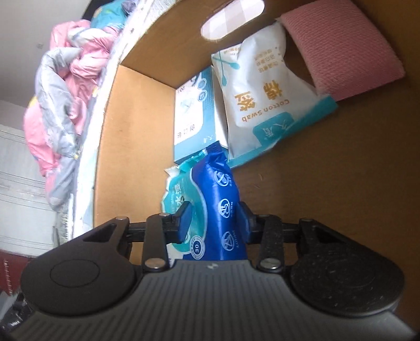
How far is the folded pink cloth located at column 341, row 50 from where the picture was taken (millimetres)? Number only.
103

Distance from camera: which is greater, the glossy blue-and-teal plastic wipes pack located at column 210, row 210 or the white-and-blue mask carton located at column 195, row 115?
white-and-blue mask carton

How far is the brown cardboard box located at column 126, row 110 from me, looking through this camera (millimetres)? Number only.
199

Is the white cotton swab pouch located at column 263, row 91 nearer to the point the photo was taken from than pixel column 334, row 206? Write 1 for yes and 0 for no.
0

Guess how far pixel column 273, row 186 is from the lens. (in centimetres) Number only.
16.1

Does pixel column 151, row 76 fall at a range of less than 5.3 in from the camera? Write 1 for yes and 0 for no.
0

